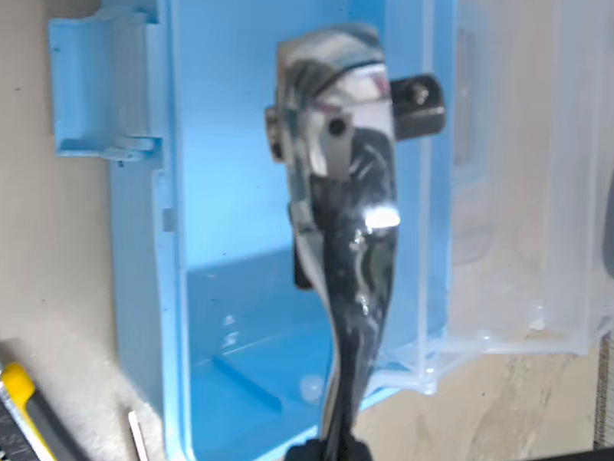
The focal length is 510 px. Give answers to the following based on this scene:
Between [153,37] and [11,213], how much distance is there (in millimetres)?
97

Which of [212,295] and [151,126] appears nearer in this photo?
[151,126]

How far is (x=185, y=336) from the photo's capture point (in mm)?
173

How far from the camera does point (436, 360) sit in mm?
233

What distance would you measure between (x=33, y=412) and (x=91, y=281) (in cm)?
5.0

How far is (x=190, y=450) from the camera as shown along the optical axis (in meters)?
0.181

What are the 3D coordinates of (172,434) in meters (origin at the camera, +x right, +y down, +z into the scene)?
(-0.044, 0.062, 0.178)

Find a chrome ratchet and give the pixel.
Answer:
[335, 110]

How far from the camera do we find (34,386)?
0.218 metres

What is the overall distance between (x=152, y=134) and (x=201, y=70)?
0.092 metres

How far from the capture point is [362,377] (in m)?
0.088

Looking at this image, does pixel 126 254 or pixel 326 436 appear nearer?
pixel 326 436

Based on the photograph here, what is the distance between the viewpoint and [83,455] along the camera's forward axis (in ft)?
0.740

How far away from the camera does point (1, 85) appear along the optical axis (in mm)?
192

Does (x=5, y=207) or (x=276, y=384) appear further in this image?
(x=276, y=384)

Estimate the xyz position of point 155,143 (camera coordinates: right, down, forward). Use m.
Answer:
(-0.048, -0.027, 0.164)

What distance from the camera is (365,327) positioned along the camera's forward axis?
0.286 ft

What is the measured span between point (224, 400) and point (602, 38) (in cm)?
25.3
